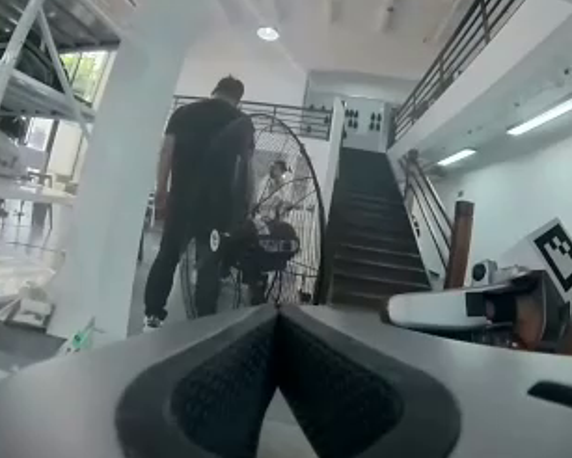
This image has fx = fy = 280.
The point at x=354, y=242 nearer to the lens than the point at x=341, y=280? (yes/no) no
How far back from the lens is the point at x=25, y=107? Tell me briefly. Depth: 1.15 m.
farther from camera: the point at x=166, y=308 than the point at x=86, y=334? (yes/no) yes
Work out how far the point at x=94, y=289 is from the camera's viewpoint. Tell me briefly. It's roughly 1.06 m from the lens.
